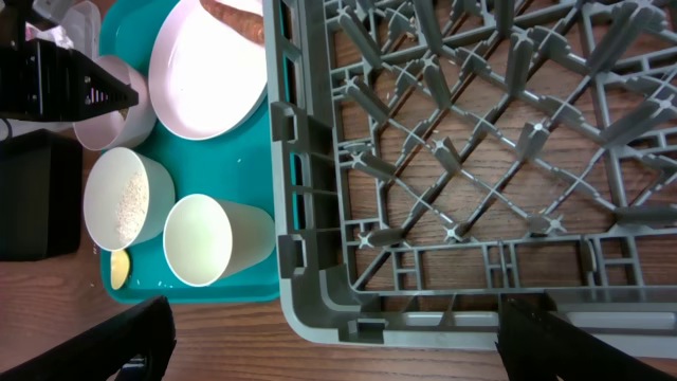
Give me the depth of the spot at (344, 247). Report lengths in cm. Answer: About 30.1 centimeters
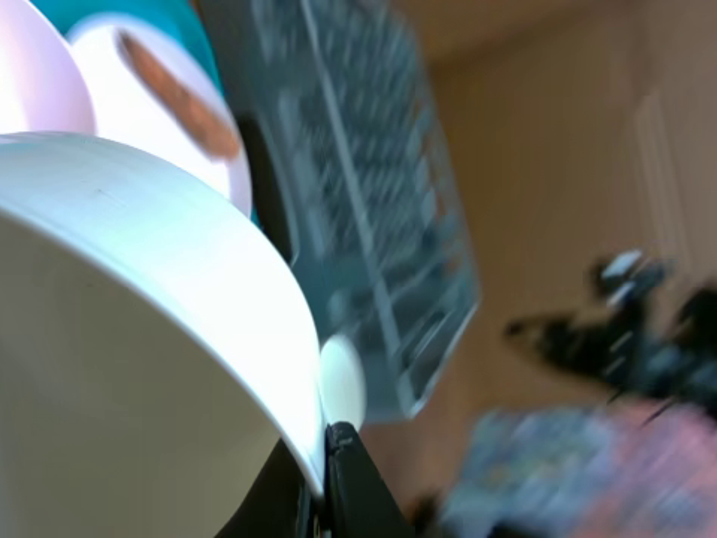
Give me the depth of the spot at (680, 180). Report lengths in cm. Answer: About 97.5 centimeters
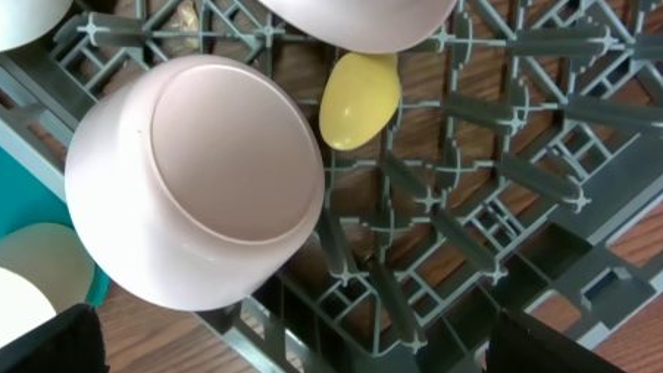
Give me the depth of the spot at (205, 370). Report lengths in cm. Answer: About 34.4 centimeters
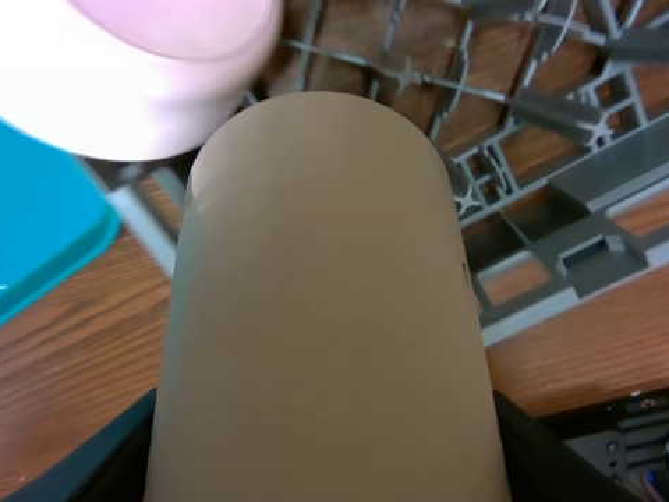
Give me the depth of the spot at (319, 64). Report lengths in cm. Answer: About 23.7 centimeters
